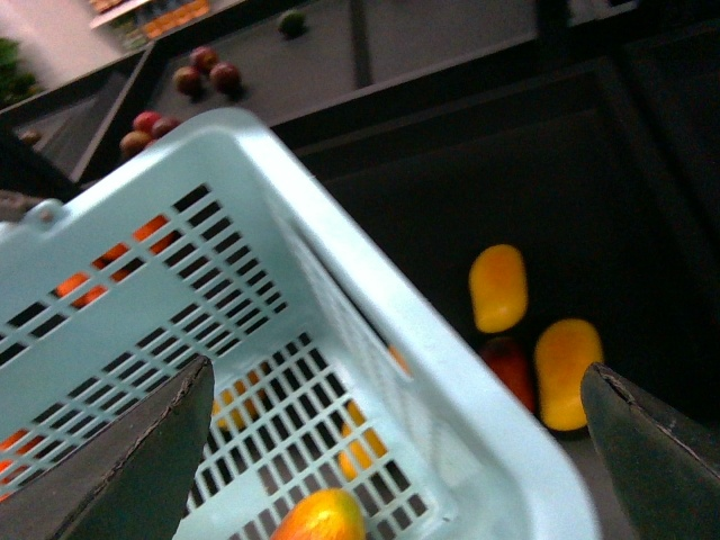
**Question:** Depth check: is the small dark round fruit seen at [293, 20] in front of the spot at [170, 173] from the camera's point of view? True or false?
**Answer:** False.

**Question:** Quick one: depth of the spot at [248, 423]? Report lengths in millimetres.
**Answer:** 386 mm.

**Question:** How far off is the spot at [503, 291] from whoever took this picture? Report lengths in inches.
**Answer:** 20.7 in.

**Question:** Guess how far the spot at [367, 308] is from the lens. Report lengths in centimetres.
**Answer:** 19.0 cm.

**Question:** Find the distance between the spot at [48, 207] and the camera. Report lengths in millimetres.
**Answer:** 247 mm.

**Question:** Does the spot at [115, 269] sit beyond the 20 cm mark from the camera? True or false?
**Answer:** True.

